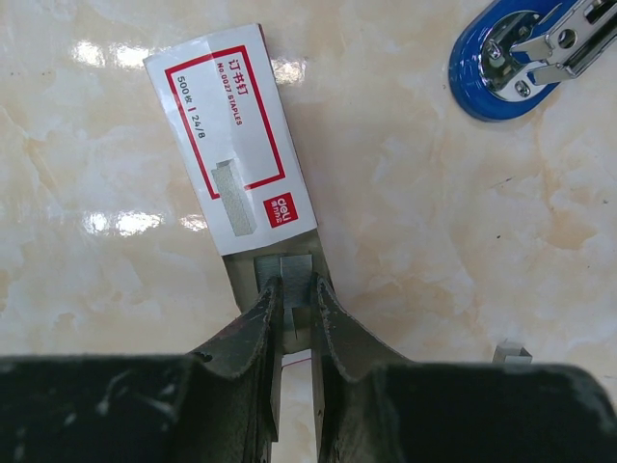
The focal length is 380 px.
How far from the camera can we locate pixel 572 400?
0.105 ft

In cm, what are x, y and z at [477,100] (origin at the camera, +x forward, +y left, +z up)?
(13.1, -5.9, 4.7)

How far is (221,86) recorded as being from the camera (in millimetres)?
115

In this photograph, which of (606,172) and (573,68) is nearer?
(573,68)

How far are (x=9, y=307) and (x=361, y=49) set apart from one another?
170 millimetres

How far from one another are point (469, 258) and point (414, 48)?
0.084 metres

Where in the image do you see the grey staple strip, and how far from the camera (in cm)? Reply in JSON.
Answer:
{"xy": [294, 268], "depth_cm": 14.7}

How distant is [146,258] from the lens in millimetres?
149

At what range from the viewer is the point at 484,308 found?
0.163 meters

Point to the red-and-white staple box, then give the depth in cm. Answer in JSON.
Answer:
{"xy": [236, 145], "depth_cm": 12.0}

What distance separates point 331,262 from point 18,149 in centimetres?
12.3

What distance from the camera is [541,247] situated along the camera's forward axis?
6.15 inches

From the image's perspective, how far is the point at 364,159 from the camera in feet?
0.467

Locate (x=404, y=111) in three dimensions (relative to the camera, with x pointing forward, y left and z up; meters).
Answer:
(0.138, -0.035, 0.045)

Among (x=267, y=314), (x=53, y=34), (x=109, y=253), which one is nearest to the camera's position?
(x=267, y=314)

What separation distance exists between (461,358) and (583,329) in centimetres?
5.7

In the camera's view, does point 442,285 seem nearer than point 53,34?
No

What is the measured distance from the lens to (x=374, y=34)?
13.0 centimetres

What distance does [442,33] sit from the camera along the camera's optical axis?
13.1cm
